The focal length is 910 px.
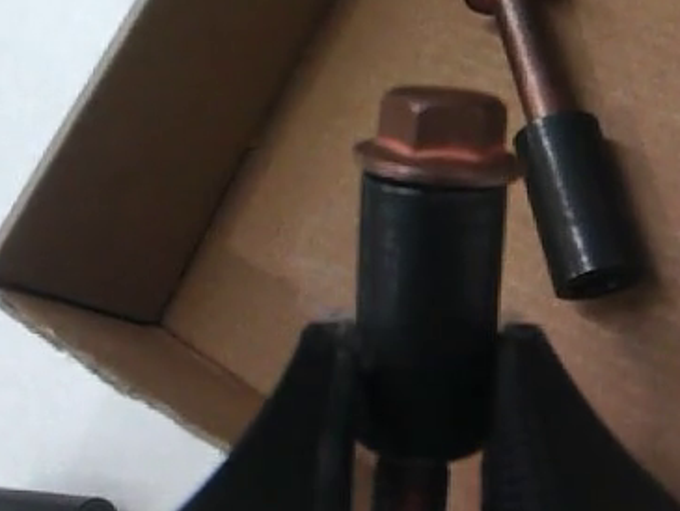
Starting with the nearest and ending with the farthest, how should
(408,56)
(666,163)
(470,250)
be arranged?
1. (470,250)
2. (666,163)
3. (408,56)

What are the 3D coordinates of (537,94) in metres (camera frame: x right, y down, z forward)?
(0.041, -0.033, 0.183)

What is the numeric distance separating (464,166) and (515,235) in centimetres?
9.0

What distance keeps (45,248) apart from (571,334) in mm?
110

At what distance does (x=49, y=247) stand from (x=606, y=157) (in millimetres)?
117

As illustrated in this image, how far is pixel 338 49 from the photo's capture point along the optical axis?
22.3 cm

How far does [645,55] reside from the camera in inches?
7.24

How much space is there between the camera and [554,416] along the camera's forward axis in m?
0.095

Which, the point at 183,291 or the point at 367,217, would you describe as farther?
the point at 183,291

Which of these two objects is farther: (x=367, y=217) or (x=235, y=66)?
(x=235, y=66)

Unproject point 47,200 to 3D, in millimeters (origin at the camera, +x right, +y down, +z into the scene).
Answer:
(-60, -12, 194)

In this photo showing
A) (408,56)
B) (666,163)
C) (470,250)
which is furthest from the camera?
(408,56)

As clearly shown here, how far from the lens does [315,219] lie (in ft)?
0.694

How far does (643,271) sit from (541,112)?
3.8 centimetres

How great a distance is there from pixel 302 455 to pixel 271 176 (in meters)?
0.141

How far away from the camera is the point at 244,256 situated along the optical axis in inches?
8.64

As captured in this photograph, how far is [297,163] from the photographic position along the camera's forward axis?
219mm

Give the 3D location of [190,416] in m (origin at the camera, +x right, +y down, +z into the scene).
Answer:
(-0.025, 0.027, 0.164)

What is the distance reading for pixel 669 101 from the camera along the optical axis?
17.9cm

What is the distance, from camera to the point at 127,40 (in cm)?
19.3

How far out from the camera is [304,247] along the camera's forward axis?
211 millimetres

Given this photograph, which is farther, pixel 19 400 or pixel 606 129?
pixel 19 400
